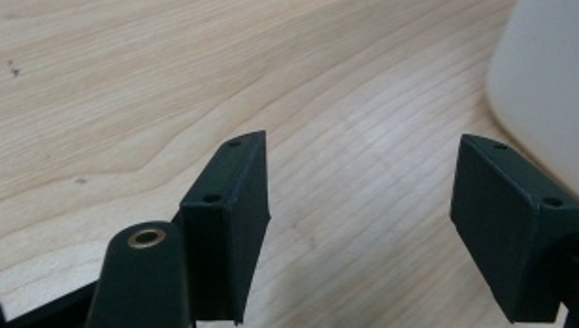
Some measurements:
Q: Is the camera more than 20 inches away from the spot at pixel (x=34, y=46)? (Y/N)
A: N
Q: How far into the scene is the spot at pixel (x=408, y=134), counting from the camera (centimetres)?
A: Approximately 15.2 centimetres.
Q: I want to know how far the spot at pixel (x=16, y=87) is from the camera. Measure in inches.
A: Around 6.8 inches.
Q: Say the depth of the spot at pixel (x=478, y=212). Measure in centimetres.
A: Looks like 8.6 centimetres.
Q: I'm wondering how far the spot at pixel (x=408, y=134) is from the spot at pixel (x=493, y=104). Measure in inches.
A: It comes to 1.5 inches.
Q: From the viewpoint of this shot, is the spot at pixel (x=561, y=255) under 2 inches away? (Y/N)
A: N
